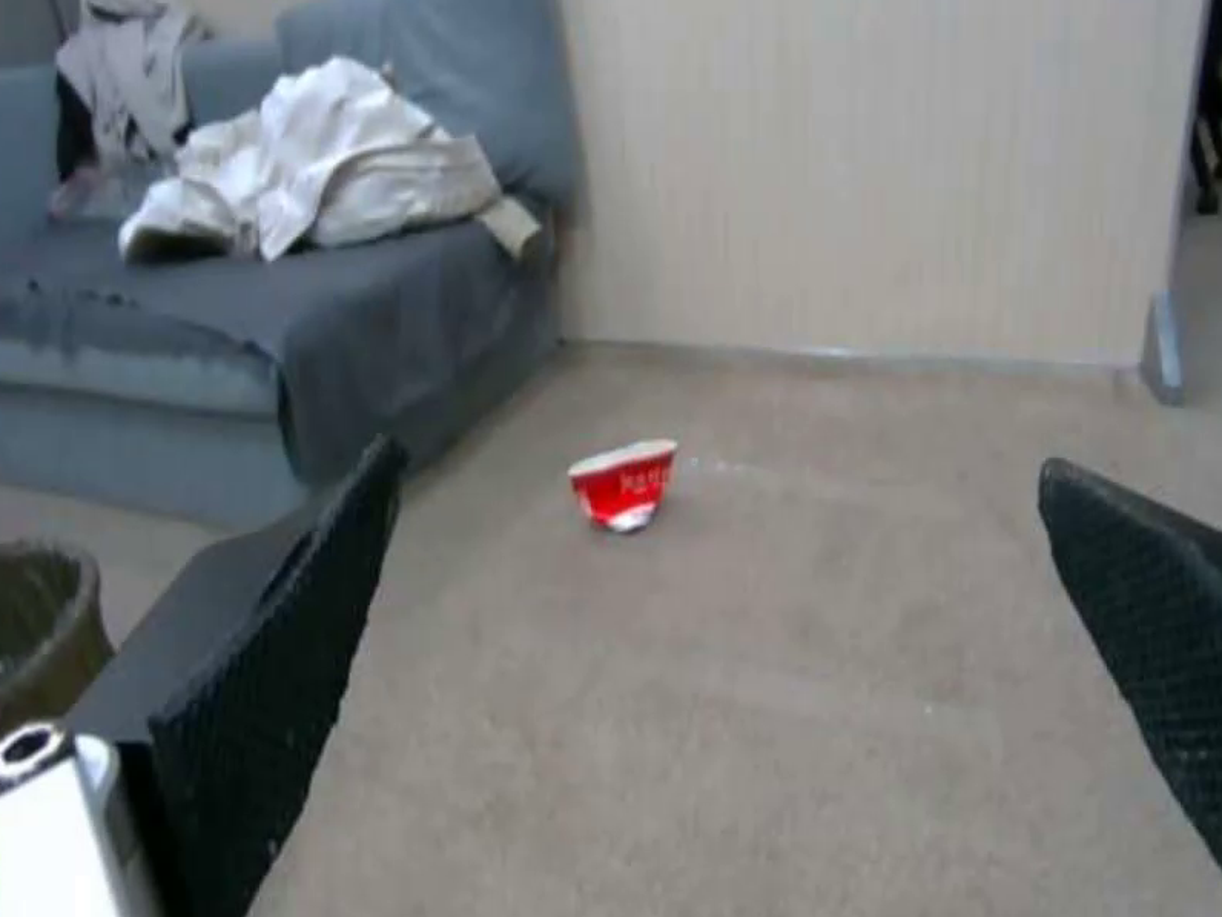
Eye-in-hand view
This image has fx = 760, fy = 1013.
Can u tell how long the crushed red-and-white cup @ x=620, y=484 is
approximately 13.3 centimetres
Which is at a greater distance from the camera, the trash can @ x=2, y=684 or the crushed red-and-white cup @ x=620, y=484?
the crushed red-and-white cup
